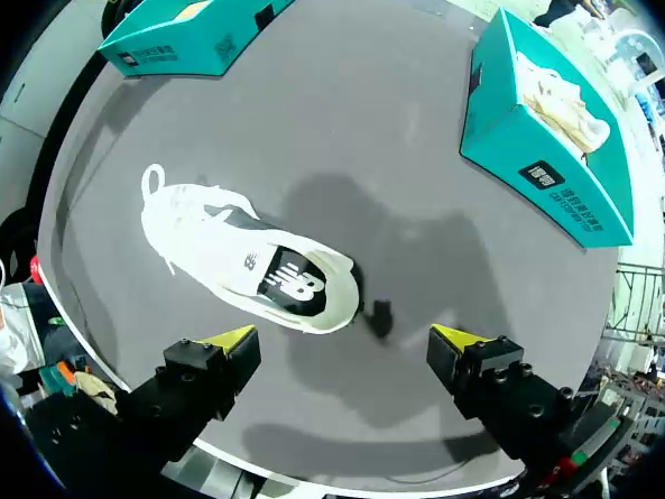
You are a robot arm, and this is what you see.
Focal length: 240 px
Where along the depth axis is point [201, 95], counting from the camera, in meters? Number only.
0.290
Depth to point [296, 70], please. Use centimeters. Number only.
28.9
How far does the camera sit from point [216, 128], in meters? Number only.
0.288
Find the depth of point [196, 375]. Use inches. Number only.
2.5
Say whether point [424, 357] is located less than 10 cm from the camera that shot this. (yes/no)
no
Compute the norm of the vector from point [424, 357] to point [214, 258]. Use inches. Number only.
11.2
